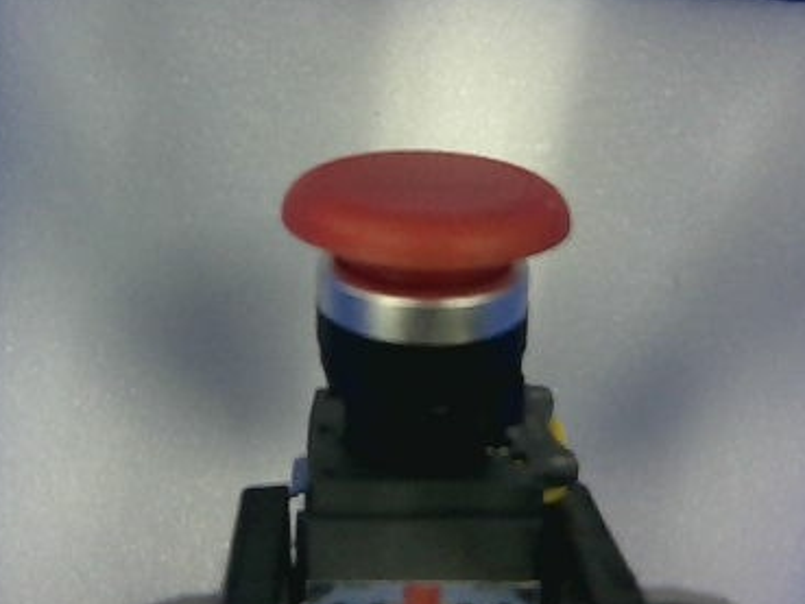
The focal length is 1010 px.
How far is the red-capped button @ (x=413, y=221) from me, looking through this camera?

About 13.4 centimetres

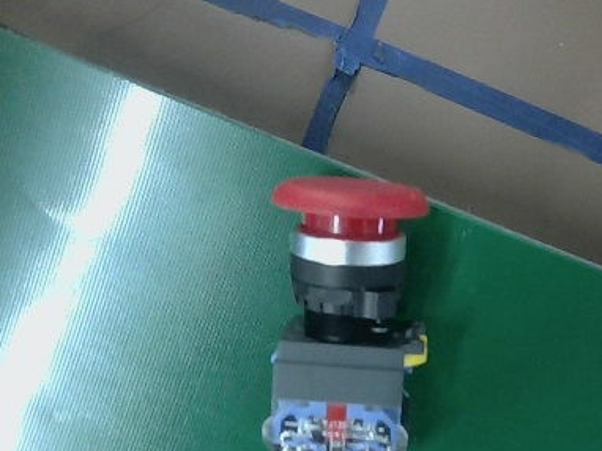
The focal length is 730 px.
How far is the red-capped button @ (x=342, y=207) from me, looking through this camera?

About 17.3 centimetres

